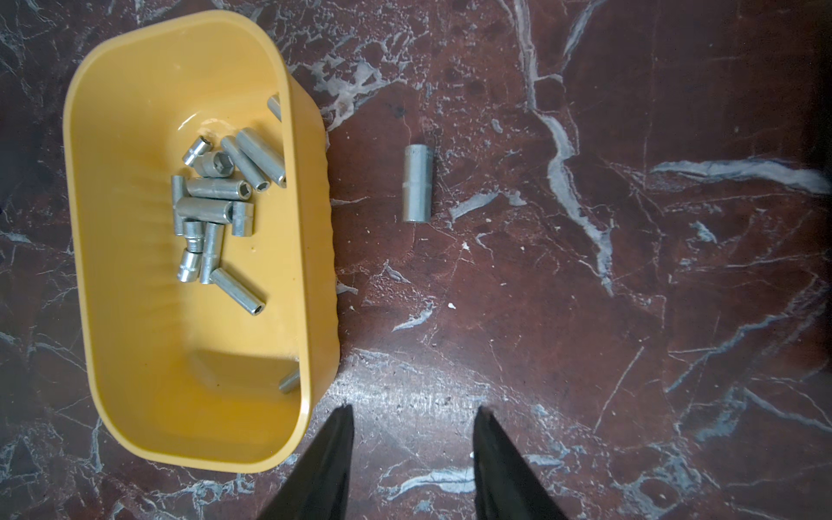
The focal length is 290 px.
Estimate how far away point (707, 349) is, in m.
0.175
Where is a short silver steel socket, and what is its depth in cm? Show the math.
Location: (241, 295)
Endpoints: (212, 271), (261, 312)
Apparent size = sqrt((261 - 212)^2 + (312 - 271)^2) = 64 px
Physical size: about 4.9 cm
Depth = focal length * physical size / apparent size = 290 * 4.9 / 64 = 22.2 cm
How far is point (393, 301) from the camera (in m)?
0.216
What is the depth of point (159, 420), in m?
0.206
